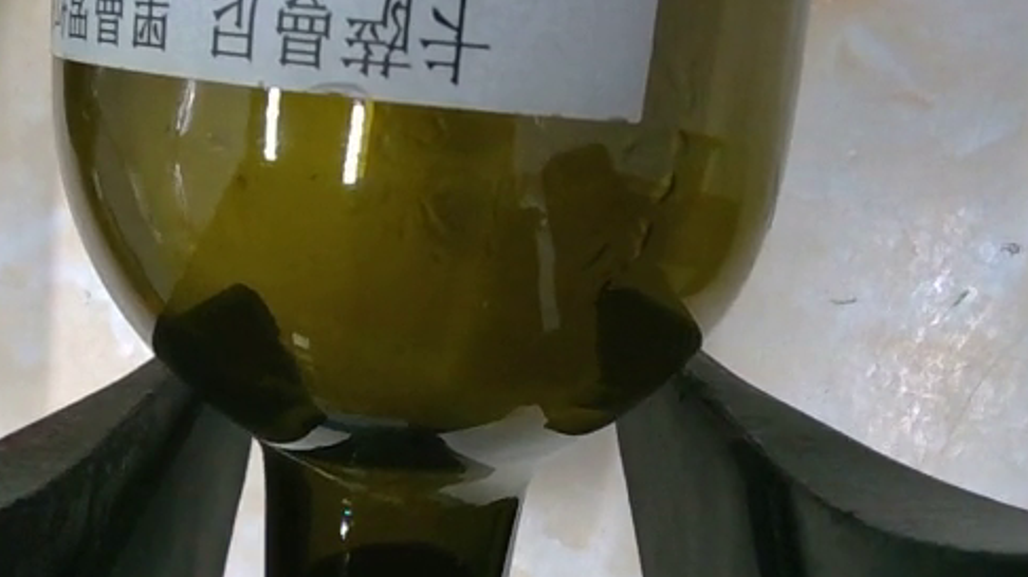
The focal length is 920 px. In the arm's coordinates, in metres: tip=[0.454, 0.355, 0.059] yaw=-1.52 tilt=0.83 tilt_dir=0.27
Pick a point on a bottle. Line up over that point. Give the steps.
Bottle: pixel (424, 246)
Spot straight below the gripper: (435, 326)
Offset right in the image ≈ 0.018 m
Offset up in the image ≈ 0.022 m
Image right, in the arm's axes = (cos(yaw), sin(yaw)) = (cos(-1.52), sin(-1.52)) = (0.051, -0.999)
Image up, in the arm's axes = (-sin(yaw), cos(yaw)) = (0.999, 0.051)
Move = offset right · image right + offset up · image up = 0.018 · (0.051, -0.999) + 0.022 · (0.999, 0.051) = (0.023, -0.017) m
Target = tip + move = (0.454, 0.355) + (0.023, -0.017) = (0.477, 0.338) m
Length of the move = √(0.023² + (-0.017)²) = 0.029 m
Lined up already (within 0.02 m)? 0.029 ≥ 0.02, so no
